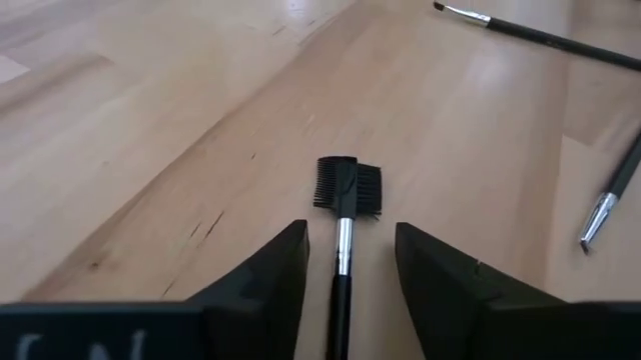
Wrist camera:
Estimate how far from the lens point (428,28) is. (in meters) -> 0.157 meters
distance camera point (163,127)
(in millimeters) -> 114 millimeters
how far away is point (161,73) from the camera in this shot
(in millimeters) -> 128 millimeters
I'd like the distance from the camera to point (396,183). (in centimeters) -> 10.8 centimeters
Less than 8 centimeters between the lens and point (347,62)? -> no
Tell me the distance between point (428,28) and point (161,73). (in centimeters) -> 12.3 centimeters
